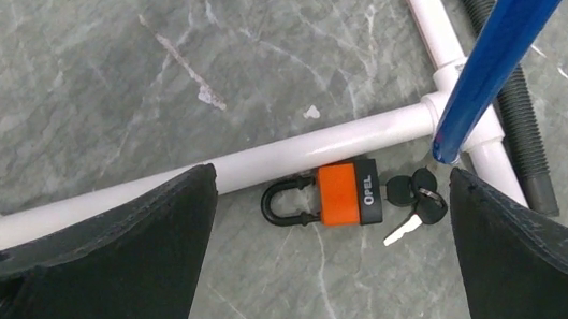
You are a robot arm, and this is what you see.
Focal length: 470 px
Q1. how far in front of the tool tip is the small orange-and-black padlock, along the approach
Use cm.
A1. That'd be 9 cm.

Q2. On which side, left or right, of the fingers is the black ribbed hose?
A2. It's right for the black ribbed hose.

Q3. Euclidean distance, fingertips → the key @ 430,212 in cm?
A3. Distance is 21 cm.

